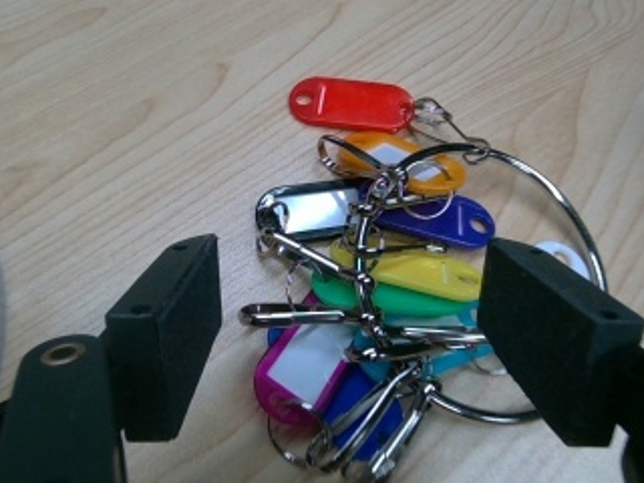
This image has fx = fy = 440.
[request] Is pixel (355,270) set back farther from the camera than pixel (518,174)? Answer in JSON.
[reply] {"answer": false}
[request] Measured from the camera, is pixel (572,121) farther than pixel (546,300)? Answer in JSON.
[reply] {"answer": true}
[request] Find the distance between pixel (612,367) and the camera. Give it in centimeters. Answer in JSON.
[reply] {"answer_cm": 6.7}
